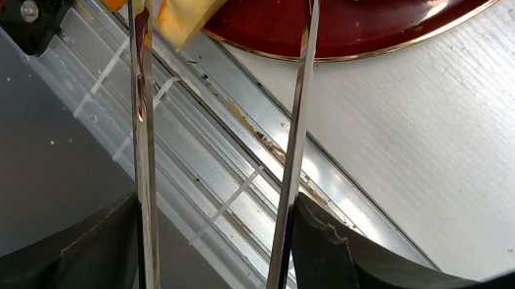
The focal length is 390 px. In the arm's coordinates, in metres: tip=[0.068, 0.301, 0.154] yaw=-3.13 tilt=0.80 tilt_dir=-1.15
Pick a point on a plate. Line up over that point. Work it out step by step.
Plate: at (260, 20)
Spot straight below the gripper: (298, 151)
Error right in the image: about -0.028 m
Error up in the image: about 0.090 m
Image right, in the arm's axes = (cos(yaw), sin(yaw)) = (cos(-3.13), sin(-3.13)) = (-1.000, -0.012)
Image up, in the arm's axes = (-sin(yaw), cos(yaw)) = (0.012, -1.000)
Move = error right * image right + error up * image up = -0.028 * (-1.000, -0.012) + 0.090 * (0.012, -1.000) = (0.029, -0.090) m
New position = tip + move = (0.068, 0.301) + (0.029, -0.090) = (0.097, 0.211) m
Distance to move = sqrt(0.029^2 + (-0.090)^2) = 0.095 m
Lined up before the move (within 0.02 m)? 0.095 >= 0.02, so no
